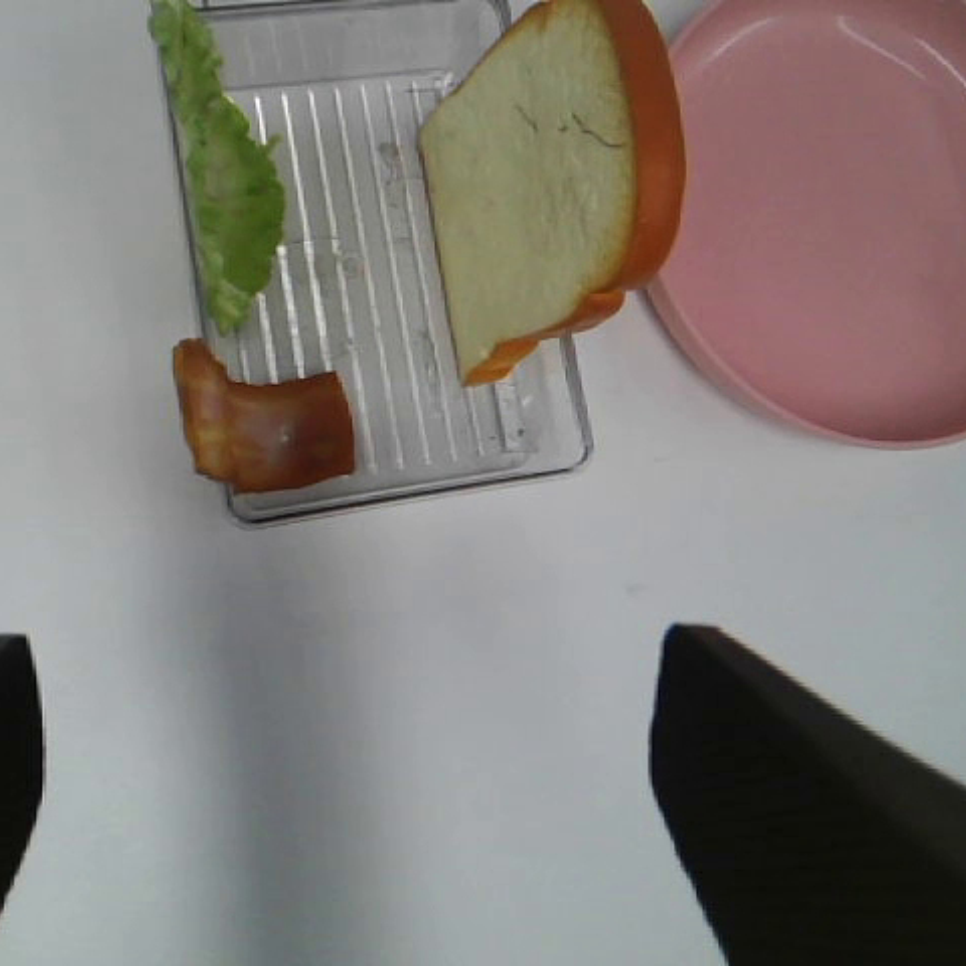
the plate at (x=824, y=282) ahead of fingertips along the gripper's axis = 12.6 inches.
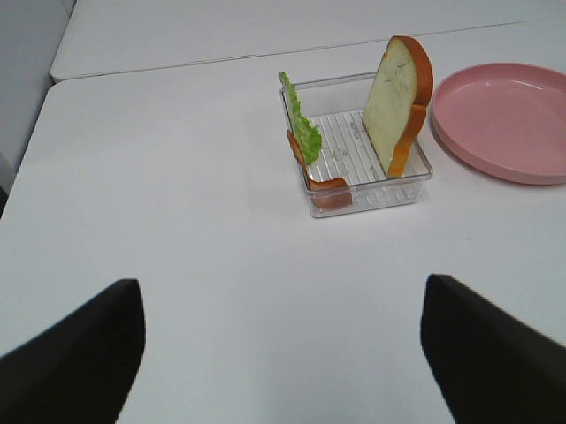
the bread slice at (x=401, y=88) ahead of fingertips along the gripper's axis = 14.3 inches.
